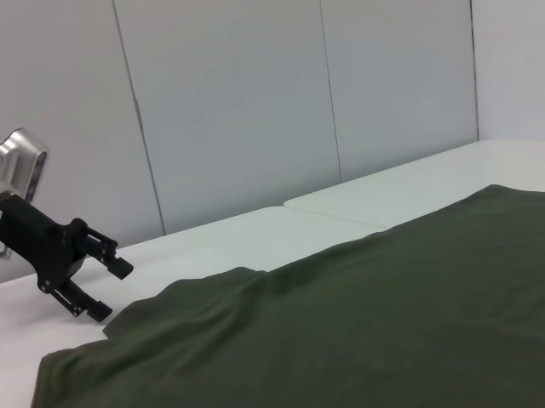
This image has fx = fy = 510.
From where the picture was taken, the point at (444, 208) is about 77.0 cm away.
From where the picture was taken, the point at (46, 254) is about 56.8 cm away.
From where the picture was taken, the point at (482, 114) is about 124.8 cm away.
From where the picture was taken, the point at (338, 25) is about 104.8 cm away.
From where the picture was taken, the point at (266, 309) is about 50.3 cm away.
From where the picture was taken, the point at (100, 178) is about 87.7 cm away.
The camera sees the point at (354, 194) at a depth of 96.7 cm.
